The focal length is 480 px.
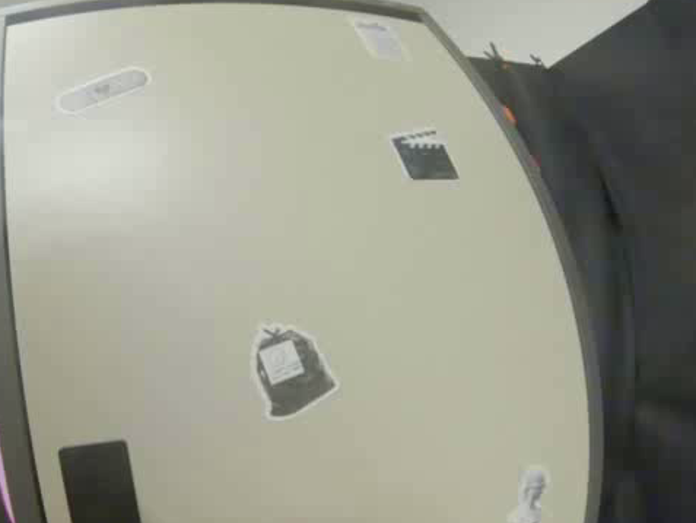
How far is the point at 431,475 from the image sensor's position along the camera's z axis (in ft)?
0.748

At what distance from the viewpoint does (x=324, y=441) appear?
21.4cm

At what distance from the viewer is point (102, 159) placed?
0.765ft

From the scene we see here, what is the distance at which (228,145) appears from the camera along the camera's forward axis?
0.860ft

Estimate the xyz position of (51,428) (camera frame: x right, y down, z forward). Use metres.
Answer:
(-0.129, 0.084, 0.170)

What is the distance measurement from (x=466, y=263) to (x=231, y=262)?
140 millimetres

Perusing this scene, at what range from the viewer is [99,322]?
7.80 inches

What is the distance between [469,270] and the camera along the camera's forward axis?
284 mm

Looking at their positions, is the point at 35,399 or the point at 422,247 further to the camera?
the point at 422,247

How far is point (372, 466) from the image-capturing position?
8.59 inches

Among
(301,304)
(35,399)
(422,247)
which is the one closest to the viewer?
(35,399)

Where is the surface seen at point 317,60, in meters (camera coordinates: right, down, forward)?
(-0.007, -0.165, 0.319)

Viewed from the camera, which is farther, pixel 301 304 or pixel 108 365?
pixel 301 304

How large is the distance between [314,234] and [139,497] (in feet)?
0.572

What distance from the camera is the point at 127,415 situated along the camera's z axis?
0.609 ft

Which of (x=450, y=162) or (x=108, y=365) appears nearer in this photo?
(x=108, y=365)

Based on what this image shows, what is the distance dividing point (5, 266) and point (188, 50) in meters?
0.206

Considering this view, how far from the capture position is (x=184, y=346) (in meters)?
0.208

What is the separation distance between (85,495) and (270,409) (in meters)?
0.099

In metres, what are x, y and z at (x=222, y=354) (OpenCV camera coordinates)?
(-0.058, 0.049, 0.213)

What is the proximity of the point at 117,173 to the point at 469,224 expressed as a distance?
208 millimetres

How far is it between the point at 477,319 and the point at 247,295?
13.5cm

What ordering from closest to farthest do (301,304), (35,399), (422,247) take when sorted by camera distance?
(35,399) → (301,304) → (422,247)
